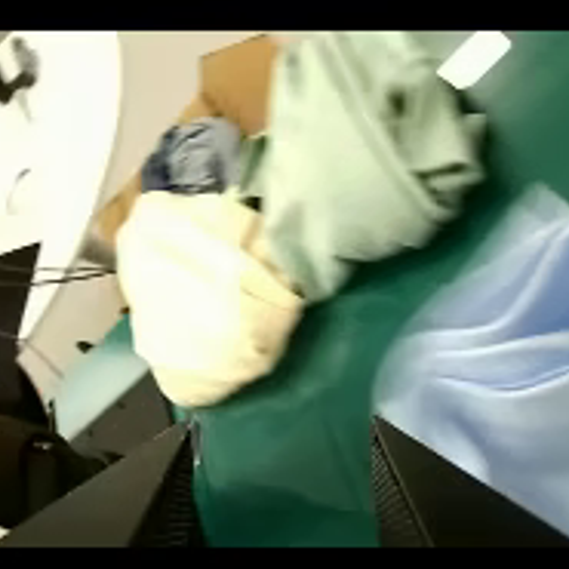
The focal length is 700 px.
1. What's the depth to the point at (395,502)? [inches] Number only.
5.6
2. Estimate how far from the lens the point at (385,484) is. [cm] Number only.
14.8
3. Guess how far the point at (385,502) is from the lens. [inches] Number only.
5.9
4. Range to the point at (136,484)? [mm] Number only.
126
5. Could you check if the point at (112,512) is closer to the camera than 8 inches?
Yes
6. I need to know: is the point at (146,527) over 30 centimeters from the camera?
No
